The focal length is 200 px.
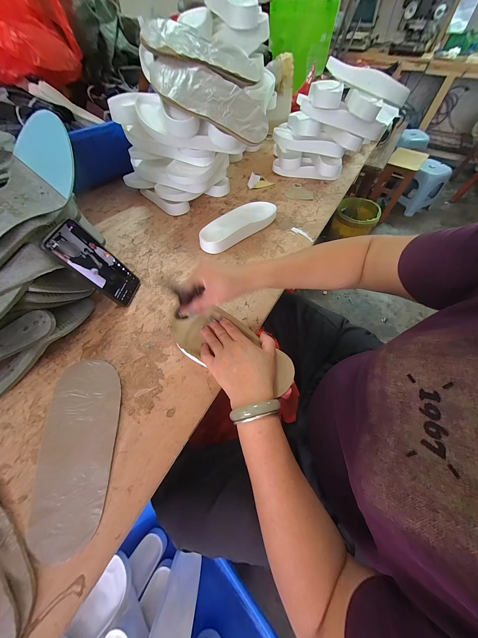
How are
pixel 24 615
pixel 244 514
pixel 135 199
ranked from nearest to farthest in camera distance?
1. pixel 24 615
2. pixel 244 514
3. pixel 135 199

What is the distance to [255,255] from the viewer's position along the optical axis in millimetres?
517

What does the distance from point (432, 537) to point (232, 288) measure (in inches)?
11.89

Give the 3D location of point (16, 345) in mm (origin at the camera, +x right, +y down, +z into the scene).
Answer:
(-365, 43, 336)

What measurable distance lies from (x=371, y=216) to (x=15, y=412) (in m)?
1.828

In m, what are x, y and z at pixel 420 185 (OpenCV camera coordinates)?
(1.481, -1.089, 1.669)

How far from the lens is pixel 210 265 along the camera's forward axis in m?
0.316

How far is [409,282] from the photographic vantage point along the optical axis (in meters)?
0.263

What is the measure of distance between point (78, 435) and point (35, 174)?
403mm

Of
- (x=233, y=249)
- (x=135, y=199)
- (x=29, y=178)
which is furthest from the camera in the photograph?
(x=135, y=199)

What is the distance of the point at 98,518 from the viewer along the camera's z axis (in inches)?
10.20

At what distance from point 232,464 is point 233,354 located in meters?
0.326

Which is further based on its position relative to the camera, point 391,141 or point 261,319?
point 391,141

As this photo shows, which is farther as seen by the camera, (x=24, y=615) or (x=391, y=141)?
(x=391, y=141)

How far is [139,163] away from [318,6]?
106.7 cm

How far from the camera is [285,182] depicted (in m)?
0.706

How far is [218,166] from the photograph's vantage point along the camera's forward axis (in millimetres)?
637

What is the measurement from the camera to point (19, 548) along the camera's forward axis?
0.799 feet

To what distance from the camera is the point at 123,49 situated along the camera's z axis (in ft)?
2.025

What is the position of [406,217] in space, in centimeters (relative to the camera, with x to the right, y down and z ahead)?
(148.6, -89.7, 181.9)

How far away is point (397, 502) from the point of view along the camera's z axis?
0.525 feet

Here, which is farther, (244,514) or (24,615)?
(244,514)

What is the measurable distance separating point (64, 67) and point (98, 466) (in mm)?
865
